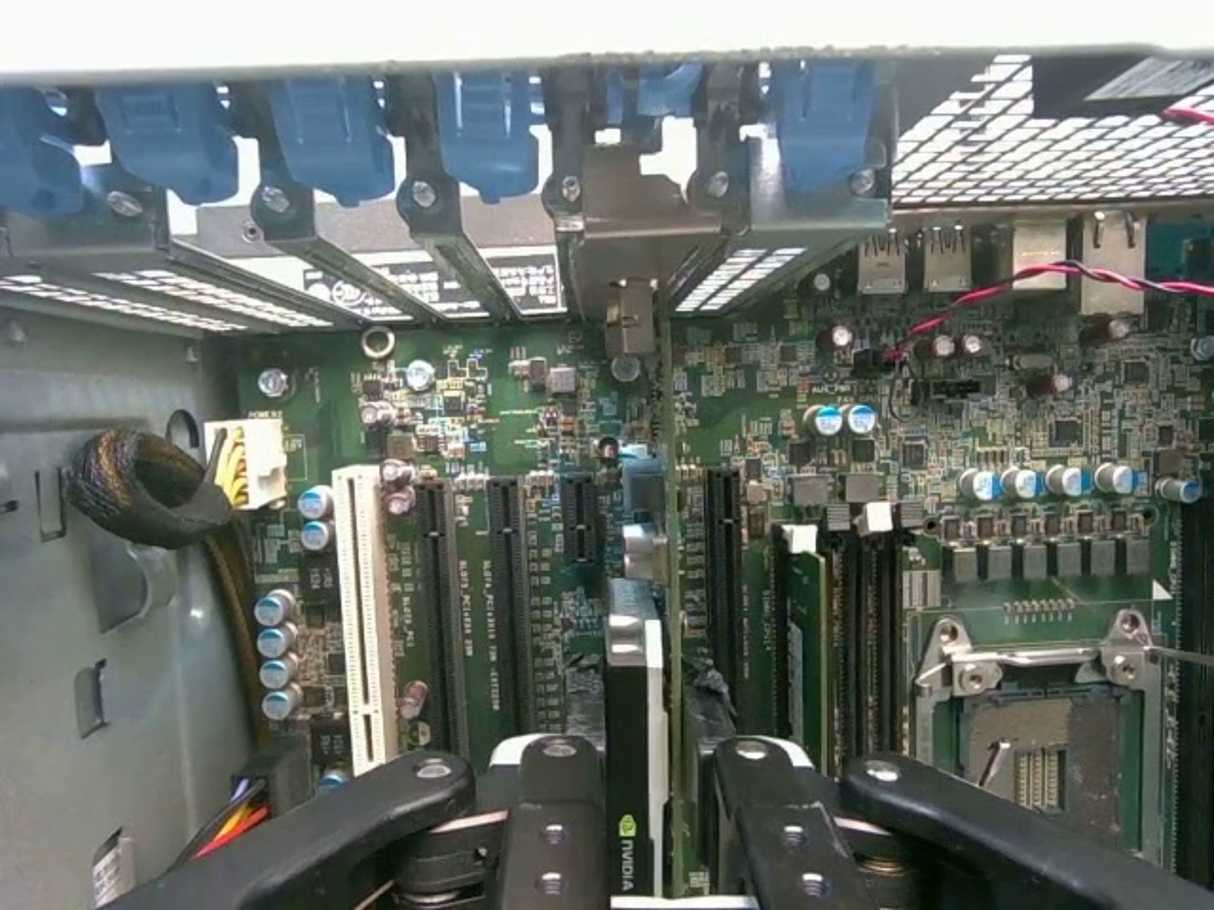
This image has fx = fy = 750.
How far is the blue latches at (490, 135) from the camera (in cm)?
9.7
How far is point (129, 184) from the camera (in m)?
0.101
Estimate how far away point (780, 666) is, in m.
0.218
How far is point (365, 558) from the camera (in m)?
0.204
